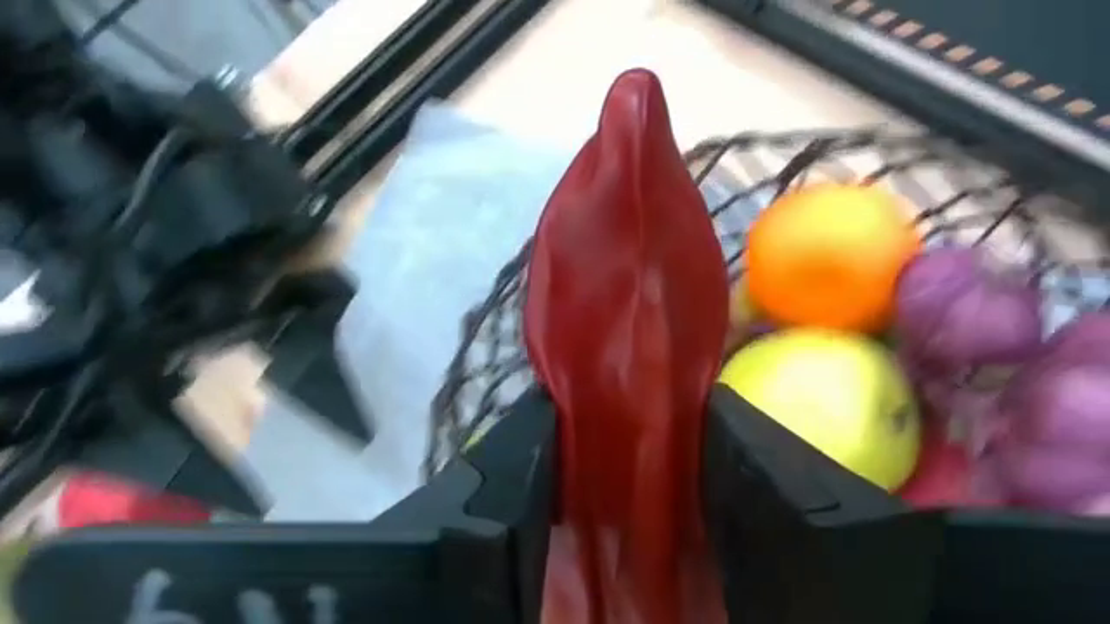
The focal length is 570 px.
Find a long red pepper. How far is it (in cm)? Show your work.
Pixel: (625, 295)
Edges: (528, 346), (722, 346)
Apparent size = 722 - 528 = 194 px
Real size ≈ 3.4 cm
Distance = focal length × real size / apparent size = 570 × 3.4 / 194 = 10.0 cm
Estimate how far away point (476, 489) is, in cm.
6.5
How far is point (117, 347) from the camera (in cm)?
18.7
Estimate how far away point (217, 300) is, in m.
0.252
